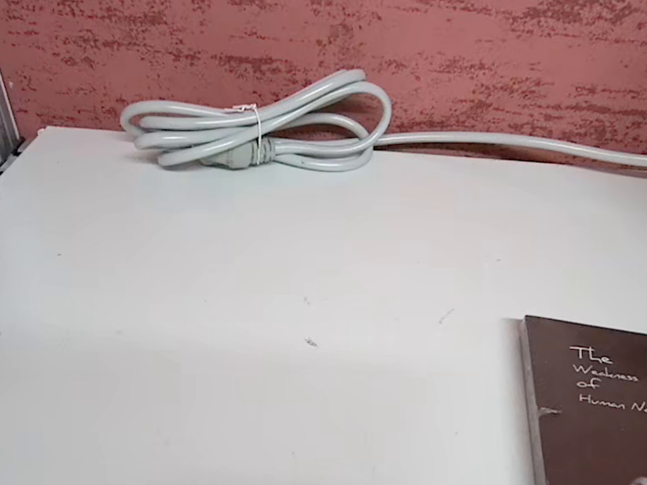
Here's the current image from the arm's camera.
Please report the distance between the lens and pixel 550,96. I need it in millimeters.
434 mm, roughly.
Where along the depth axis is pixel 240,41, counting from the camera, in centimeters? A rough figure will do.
43 cm or so.
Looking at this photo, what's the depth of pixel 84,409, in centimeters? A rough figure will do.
24 cm, roughly.
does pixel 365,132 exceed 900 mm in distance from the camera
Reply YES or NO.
NO
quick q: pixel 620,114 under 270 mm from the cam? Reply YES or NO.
NO
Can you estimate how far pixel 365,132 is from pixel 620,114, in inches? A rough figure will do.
approx 7 in
